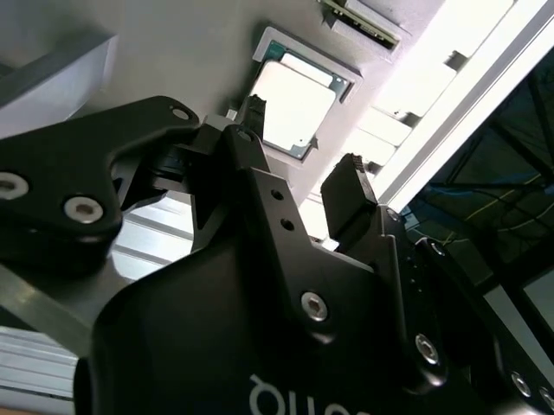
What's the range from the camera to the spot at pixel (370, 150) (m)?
around 0.228 m
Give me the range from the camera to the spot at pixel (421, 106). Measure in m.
around 0.209 m
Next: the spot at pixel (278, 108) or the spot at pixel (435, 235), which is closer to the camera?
the spot at pixel (278, 108)
